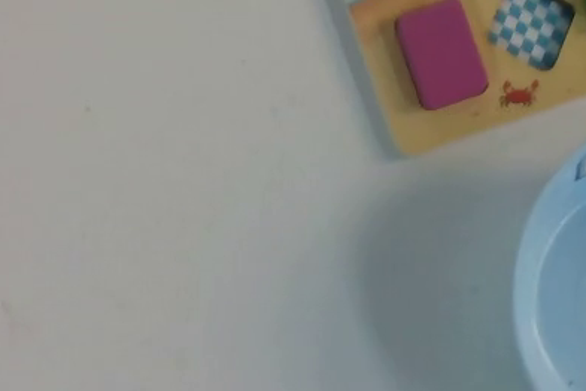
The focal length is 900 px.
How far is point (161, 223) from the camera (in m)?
0.314
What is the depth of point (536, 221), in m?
0.287
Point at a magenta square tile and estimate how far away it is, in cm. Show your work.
Pixel: (442, 52)
Endpoints: (424, 7), (457, 101)
Span in the image = √((457 − 424)² + (101 − 7)²) = 100 px
True span ≈ 3.3 cm
Depth = focal length × true span / span in the image = 900 × 3.3 / 100 = 29.7 cm
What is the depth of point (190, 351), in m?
0.311
